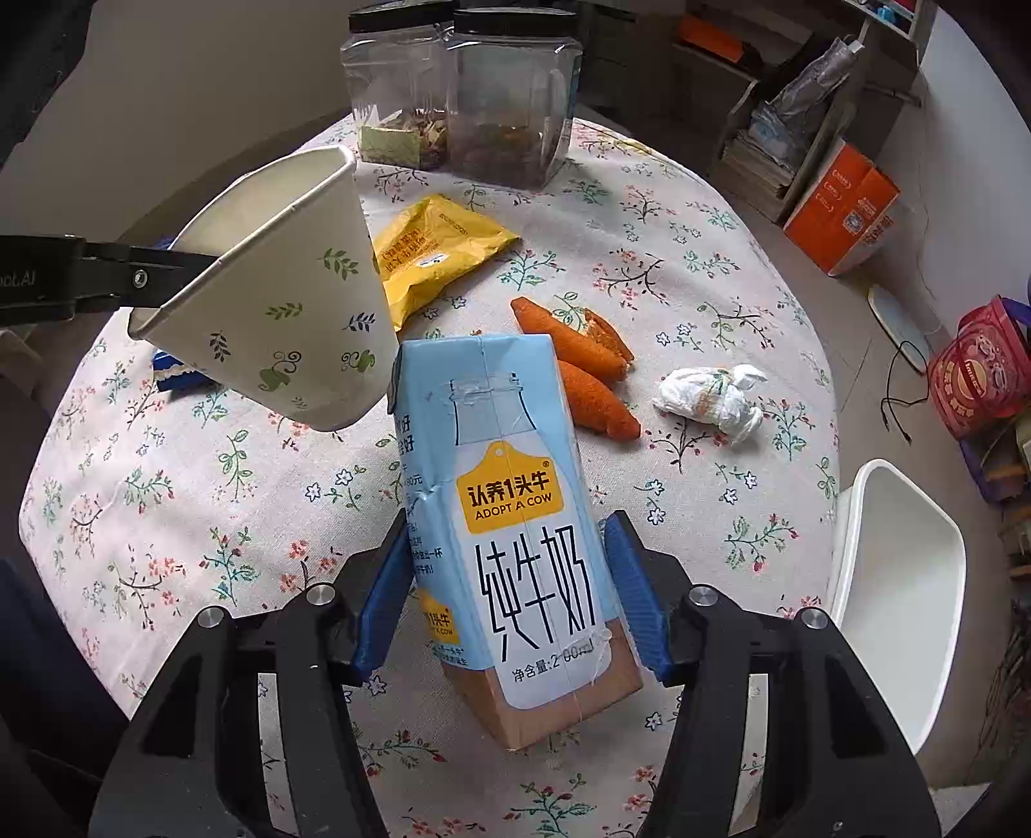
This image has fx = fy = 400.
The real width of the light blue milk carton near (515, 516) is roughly 49 millimeters.
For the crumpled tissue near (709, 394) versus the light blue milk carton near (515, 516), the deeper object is the crumpled tissue.
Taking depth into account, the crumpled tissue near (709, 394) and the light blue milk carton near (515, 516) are 139 millimeters apart.
